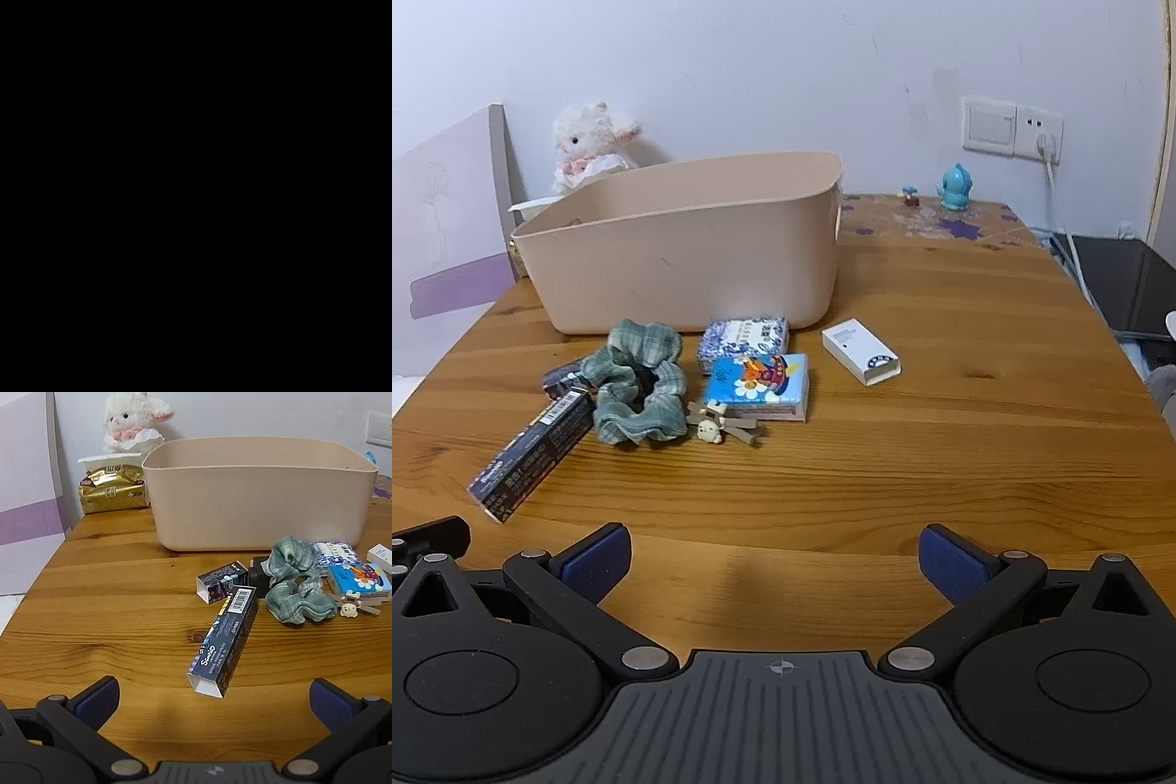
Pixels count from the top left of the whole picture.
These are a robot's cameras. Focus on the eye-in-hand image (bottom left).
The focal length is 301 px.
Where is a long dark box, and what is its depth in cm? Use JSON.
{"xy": [225, 645], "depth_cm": 23.7}
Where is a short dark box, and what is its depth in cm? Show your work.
Position in the image: (221, 581)
Opposite edges: (197, 593), (247, 572)
Size in the image = sqrt((247 - 197)**2 + (593 - 572)**2) = 54 px
Actual size ~ 5.7 cm
Depth = focal length * actual size / size in the image = 301 * 5.7 / 54 = 31.8 cm
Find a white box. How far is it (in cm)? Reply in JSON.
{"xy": [390, 561], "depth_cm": 33.4}
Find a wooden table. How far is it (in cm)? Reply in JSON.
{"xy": [119, 607], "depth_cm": 31.7}
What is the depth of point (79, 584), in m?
0.36
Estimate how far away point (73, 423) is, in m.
0.59
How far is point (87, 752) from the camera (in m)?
0.06
